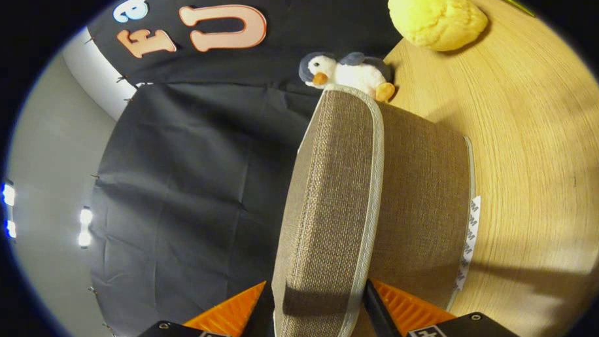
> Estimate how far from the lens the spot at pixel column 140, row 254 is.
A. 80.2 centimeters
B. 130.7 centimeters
A.
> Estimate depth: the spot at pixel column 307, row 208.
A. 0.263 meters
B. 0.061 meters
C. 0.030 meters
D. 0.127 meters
D.
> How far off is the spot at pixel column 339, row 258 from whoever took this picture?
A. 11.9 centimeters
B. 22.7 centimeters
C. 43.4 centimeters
A.
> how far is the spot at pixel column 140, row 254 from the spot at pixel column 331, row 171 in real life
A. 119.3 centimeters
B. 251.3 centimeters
A.
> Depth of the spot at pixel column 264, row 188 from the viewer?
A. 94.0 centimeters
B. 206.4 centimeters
A.
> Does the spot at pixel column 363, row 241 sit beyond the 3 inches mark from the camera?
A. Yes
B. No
A.
